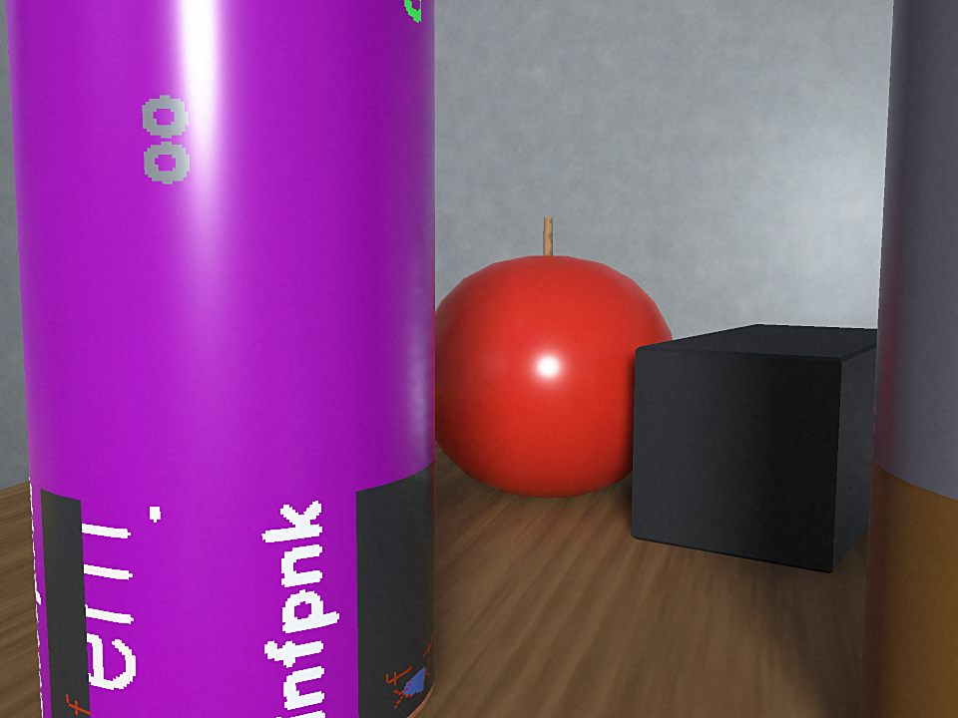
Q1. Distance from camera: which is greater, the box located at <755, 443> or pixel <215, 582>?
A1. The box located at <755, 443>.

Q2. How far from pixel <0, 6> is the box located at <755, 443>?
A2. 436.1 centimetres.

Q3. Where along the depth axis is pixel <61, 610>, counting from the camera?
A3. 10.7 centimetres.

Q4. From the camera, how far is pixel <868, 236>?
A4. 281.7 centimetres.

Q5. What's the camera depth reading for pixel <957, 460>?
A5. 9.1 centimetres.

